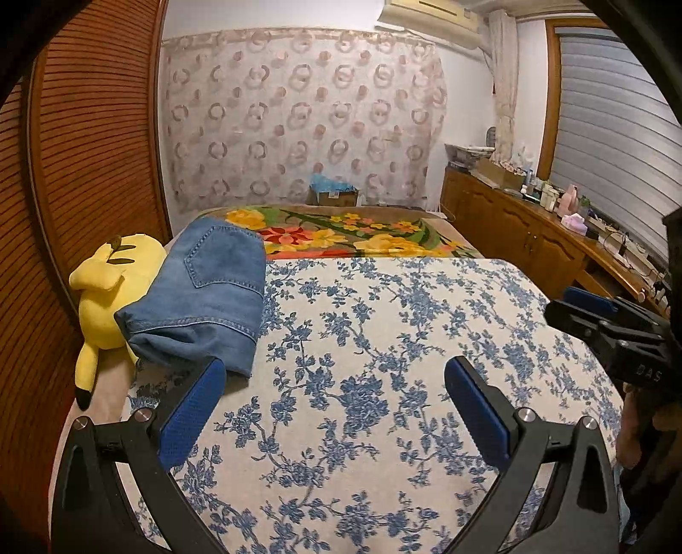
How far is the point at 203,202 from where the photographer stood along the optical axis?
6.138 ft

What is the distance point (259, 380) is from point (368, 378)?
0.111 metres

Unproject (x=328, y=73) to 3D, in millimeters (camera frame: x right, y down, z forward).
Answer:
(-45, -1558, 1470)

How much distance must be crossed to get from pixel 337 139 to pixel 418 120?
0.673 metres

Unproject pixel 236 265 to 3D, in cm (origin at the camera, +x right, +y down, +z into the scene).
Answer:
(-13.7, -2.8, 35.1)

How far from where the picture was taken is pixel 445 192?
2.080 metres

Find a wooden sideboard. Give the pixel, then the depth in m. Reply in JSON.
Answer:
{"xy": [533, 238], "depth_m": 1.183}

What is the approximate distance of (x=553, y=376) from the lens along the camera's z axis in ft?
0.821

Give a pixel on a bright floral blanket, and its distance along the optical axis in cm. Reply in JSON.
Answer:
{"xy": [354, 234], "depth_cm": 120.4}

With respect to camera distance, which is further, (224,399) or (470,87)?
(470,87)

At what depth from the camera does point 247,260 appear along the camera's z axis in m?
0.366

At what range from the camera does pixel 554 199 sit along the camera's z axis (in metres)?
1.167

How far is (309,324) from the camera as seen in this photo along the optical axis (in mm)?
320

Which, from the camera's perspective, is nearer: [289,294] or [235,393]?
[235,393]

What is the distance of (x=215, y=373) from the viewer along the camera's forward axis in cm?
9.7

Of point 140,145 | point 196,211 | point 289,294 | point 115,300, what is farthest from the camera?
point 196,211

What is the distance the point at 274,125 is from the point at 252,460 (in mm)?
2015

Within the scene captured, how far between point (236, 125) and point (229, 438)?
79.57 inches

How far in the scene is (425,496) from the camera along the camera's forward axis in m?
0.157

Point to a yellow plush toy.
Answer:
(106, 294)
